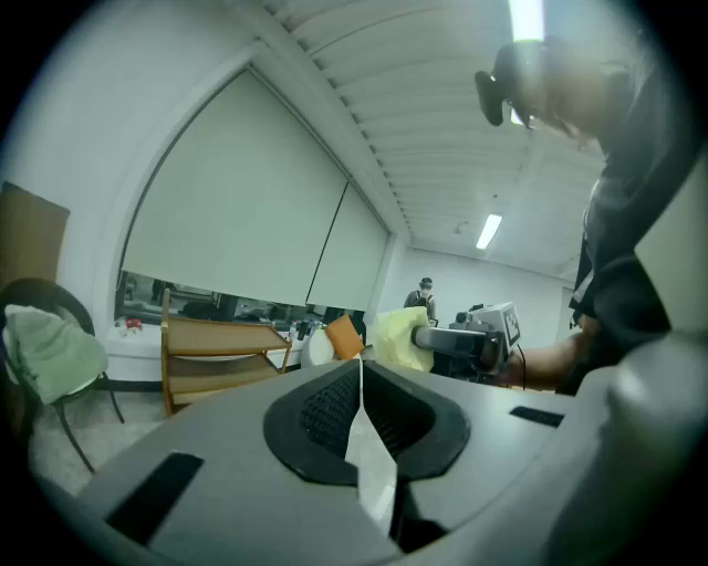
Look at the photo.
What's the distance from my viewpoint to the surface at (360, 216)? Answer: 248 centimeters.
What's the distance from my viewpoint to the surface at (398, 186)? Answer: 241 centimeters.
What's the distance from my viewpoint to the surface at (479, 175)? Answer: 161 centimeters.
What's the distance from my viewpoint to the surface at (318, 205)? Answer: 177 centimeters.
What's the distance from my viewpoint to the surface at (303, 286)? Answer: 185 centimeters.
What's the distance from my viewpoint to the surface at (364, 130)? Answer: 160 centimeters.
